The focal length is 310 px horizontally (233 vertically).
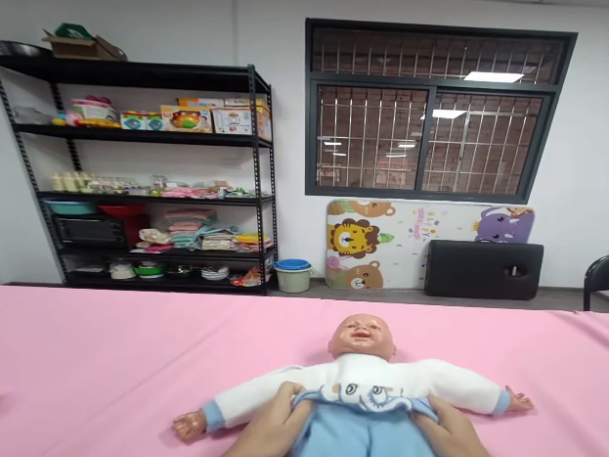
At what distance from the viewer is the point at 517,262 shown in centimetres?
223.9

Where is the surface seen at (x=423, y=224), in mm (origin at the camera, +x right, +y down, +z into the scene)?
(928, -40, 2327)

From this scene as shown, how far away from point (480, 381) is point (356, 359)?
0.19m

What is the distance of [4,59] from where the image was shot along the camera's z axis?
2.20m

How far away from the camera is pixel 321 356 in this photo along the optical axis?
540 millimetres

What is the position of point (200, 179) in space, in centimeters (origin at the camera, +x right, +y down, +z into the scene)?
(-73.5, -46.0, 256.5)

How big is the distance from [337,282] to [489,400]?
2.01m

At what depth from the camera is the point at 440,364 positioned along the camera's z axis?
0.42 meters

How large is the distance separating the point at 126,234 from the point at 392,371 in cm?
267.5

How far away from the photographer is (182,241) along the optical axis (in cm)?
255.0

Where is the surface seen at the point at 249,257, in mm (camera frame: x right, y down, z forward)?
(-387, 300, 2393)

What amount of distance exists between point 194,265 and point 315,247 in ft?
3.12

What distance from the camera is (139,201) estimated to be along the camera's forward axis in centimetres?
251.2

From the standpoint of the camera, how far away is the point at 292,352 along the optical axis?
1.855ft

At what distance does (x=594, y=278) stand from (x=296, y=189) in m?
1.91

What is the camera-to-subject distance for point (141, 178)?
2.59 metres

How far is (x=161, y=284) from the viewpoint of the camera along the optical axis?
2.71 meters

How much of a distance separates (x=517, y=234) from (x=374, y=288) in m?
1.31
